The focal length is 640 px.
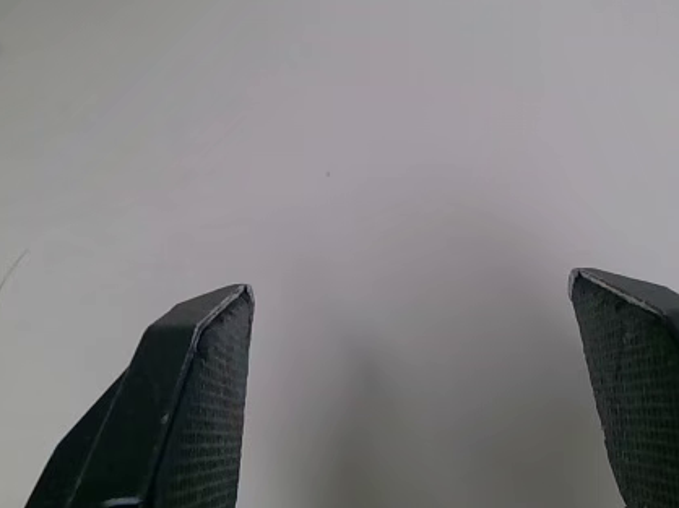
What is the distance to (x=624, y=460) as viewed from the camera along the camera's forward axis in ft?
0.27

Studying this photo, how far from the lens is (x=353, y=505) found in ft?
0.40

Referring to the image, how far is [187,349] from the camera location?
0.232ft

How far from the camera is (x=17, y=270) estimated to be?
16.5 centimetres

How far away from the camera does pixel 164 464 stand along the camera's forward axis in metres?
0.06

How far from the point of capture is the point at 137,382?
0.07 m

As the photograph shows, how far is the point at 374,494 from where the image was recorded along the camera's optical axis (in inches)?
4.85

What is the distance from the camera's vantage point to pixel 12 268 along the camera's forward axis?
0.542 feet

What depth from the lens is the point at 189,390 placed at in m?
0.07

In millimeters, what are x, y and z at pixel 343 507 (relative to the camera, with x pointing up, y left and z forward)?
(-48, -1, 120)
